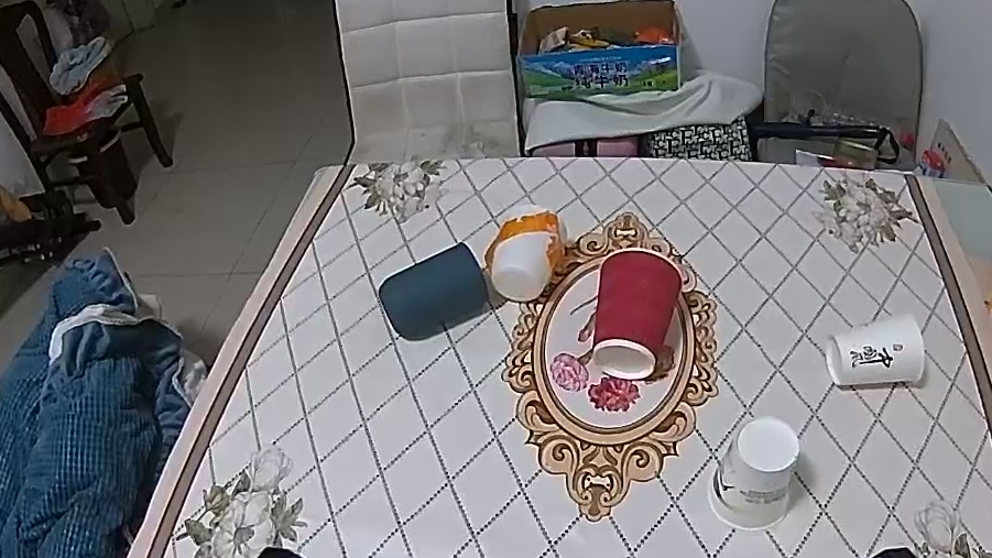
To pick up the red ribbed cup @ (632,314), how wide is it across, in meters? 0.080m.
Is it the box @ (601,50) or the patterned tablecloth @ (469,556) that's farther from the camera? The box.
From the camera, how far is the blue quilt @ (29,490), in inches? 33.8in.
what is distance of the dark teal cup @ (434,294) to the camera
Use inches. 27.8in.
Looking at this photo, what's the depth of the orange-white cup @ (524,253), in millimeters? 728mm.
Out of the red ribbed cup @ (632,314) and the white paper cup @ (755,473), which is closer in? The white paper cup.
